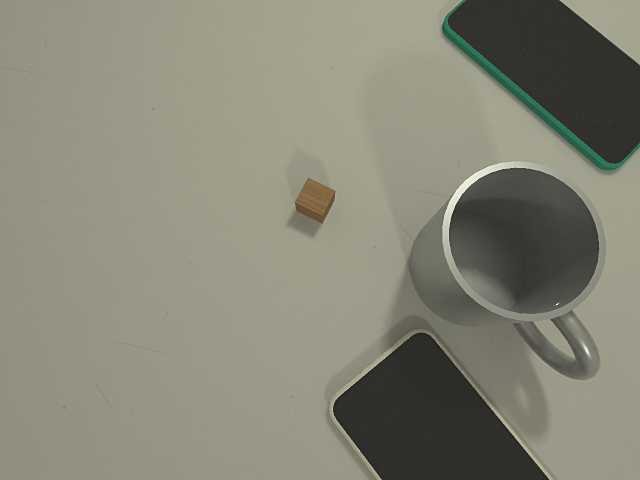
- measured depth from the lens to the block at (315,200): 27.2cm
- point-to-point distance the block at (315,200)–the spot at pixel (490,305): 11.5cm
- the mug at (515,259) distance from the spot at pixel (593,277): 7.7cm
